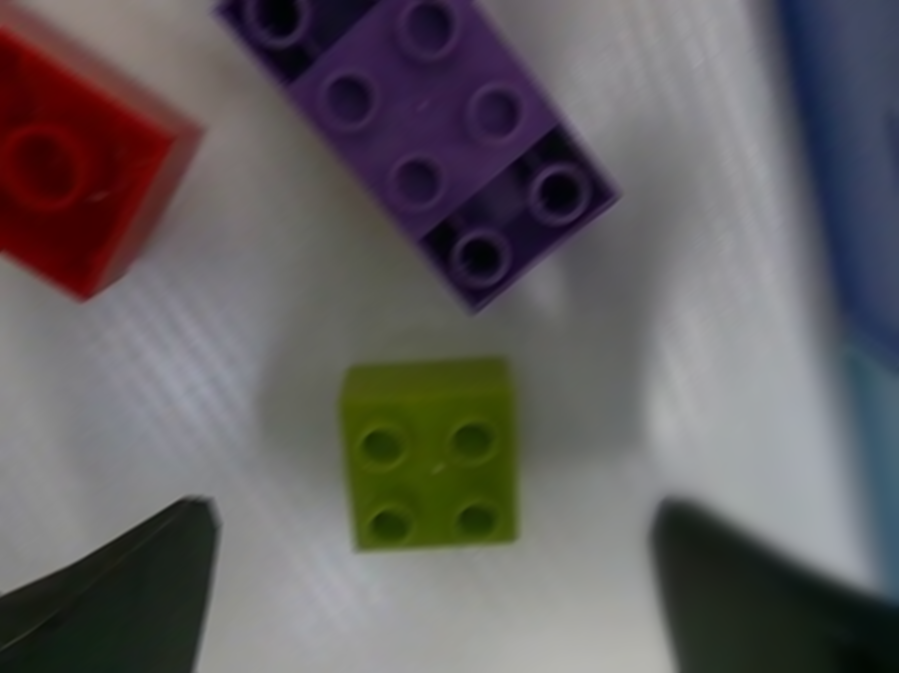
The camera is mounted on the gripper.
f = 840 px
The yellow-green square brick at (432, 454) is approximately three centimetres in width.
